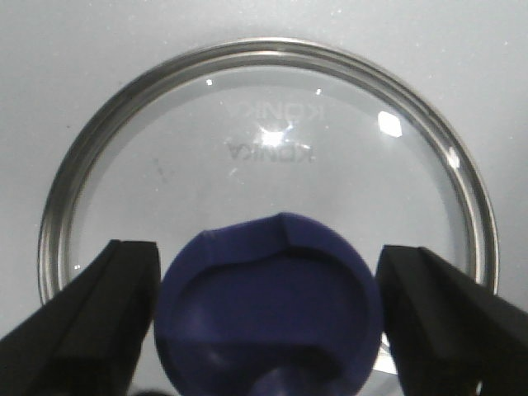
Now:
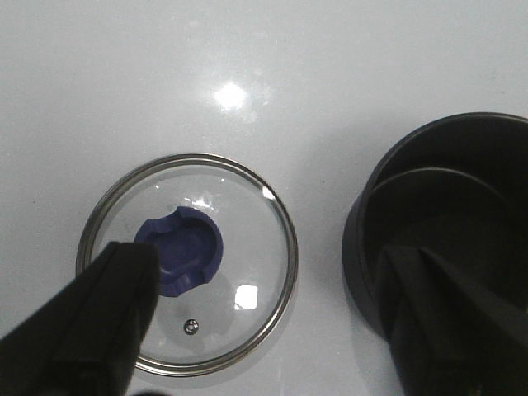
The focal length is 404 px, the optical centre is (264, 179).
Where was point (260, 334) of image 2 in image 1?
out of view
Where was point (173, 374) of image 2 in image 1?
out of view
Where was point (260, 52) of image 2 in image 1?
out of view
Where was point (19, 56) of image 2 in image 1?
out of view
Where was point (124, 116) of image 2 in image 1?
out of view
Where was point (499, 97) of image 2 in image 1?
out of view
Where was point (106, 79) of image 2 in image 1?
out of view
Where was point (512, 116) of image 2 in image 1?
out of view
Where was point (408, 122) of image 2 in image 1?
out of view
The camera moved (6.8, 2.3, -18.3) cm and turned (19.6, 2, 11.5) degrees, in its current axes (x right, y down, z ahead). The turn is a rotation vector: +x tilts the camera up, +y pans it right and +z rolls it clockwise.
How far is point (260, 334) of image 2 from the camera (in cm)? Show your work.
Same point in image 1: out of view, so can't triangulate
Estimated depth ≈ 30.9 cm
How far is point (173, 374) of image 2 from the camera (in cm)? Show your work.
Same point in image 1: out of view, so can't triangulate
Estimated depth ≈ 30.2 cm
